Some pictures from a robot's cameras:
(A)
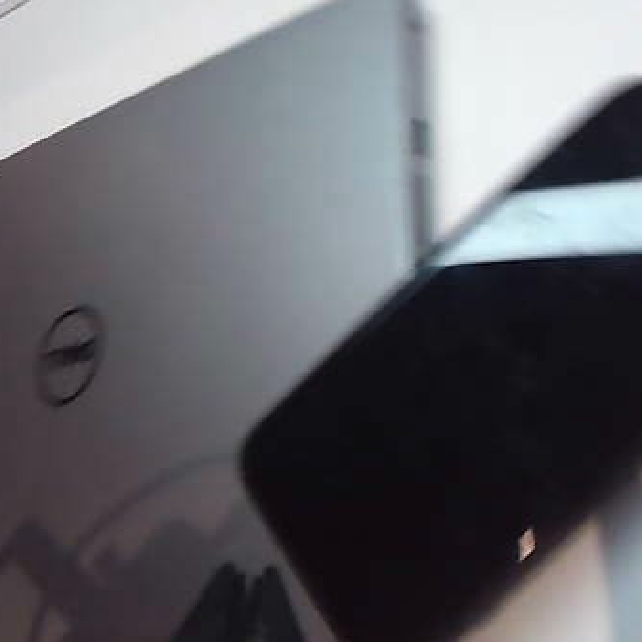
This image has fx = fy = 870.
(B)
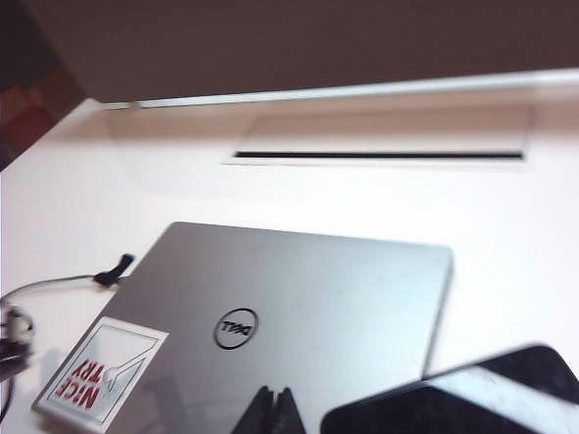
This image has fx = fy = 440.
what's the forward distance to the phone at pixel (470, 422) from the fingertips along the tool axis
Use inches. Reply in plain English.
It's 4.4 inches.
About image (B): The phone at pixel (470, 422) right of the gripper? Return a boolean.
True
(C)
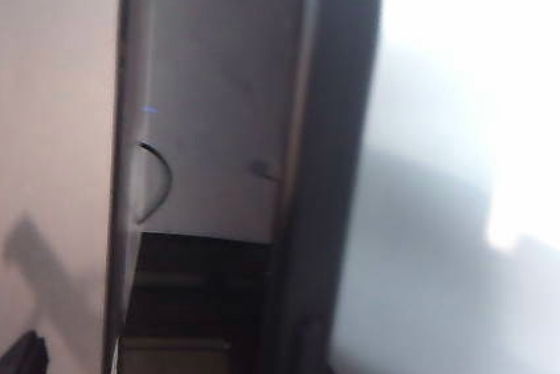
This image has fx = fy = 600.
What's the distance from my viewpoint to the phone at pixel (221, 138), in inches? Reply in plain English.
Depth: 5.0 inches.
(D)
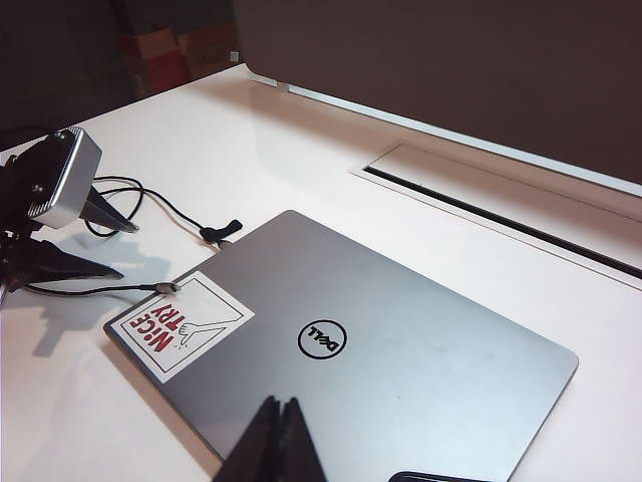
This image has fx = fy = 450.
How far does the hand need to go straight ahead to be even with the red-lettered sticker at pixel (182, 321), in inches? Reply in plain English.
Looks like 9.3 inches.
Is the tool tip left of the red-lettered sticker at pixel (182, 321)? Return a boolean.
False
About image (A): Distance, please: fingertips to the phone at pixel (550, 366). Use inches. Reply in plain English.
5.6 inches.
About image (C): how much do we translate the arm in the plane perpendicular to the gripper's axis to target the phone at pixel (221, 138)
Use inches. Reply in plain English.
0.3 inches right and 0.5 inches up in the gripper frame.
